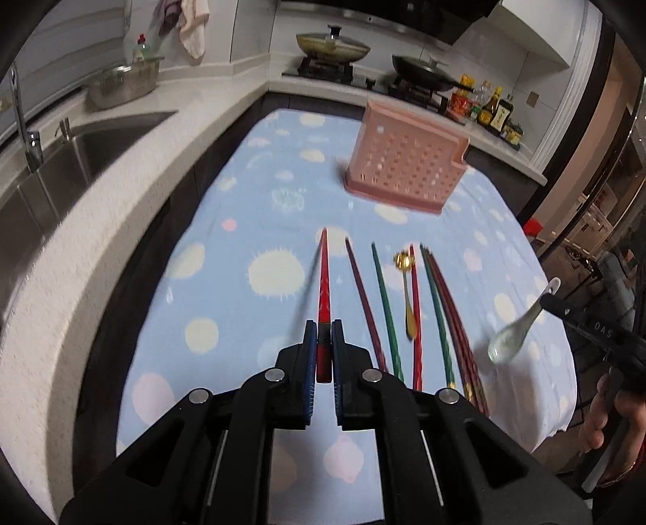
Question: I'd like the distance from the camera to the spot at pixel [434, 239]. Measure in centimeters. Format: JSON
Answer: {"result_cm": 35.7}

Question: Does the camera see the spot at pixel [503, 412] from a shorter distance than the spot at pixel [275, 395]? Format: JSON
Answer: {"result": false}

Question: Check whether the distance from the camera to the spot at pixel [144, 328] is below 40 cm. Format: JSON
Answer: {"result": true}

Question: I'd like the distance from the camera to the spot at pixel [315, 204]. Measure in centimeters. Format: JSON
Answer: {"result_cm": 34.4}

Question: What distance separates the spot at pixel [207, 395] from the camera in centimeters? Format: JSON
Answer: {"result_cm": 6.4}

